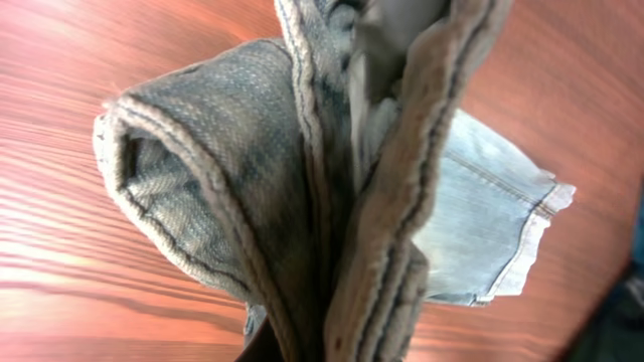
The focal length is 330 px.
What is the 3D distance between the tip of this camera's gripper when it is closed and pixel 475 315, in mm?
434

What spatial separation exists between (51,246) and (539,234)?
508 millimetres

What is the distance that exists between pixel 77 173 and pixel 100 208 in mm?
31

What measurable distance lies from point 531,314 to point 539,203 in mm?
211

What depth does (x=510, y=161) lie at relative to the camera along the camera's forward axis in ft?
1.18

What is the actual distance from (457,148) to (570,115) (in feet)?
0.59

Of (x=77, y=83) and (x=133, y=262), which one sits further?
(x=133, y=262)

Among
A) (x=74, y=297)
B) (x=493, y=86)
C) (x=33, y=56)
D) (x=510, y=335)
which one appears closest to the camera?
(x=33, y=56)

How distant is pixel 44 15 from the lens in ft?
0.68

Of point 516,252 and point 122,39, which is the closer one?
point 122,39

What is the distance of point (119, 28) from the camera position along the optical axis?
221 millimetres

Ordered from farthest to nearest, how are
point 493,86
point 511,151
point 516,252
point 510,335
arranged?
point 510,335 > point 516,252 > point 511,151 > point 493,86

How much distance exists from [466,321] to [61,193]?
475mm

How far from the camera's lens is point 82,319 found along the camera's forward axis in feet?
0.89

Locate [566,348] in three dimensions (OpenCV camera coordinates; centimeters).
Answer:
(41.9, 28.7, 55.6)

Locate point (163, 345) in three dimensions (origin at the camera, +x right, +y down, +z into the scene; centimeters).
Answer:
(-15.0, 15.4, 30.5)

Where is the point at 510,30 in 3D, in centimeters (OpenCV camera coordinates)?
(18.7, -15.1, 32.2)

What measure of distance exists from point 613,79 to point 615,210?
0.669ft

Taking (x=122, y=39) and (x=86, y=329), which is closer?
(x=122, y=39)

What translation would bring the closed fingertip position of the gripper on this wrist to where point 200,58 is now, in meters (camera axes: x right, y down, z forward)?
(-0.090, -0.125, 0.147)

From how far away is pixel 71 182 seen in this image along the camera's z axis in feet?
0.78

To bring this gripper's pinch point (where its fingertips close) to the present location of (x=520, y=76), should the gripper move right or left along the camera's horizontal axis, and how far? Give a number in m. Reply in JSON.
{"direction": "right", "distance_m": 0.212}

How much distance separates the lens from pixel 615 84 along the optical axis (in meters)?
0.40

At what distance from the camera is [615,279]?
0.54 metres

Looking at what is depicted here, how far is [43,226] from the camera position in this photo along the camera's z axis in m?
0.24

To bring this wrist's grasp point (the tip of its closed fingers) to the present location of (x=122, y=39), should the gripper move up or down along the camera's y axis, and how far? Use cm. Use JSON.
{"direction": "up", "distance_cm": 13.2}

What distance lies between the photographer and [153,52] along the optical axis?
23.1cm
